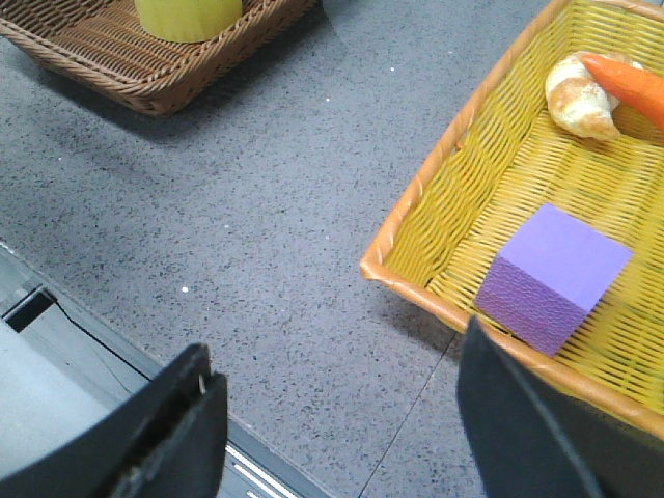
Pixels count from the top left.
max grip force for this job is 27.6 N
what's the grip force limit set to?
27.6 N
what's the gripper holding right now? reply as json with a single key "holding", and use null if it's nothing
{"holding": null}
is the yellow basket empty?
no, it has things in it
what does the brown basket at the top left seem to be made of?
it seems to be made of woven wicker or something similar.
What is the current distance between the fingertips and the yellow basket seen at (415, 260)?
The yellow basket seen at (415, 260) is located 23.6 cm from the end effector's fingertips.
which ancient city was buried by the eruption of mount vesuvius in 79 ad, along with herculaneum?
pompeii
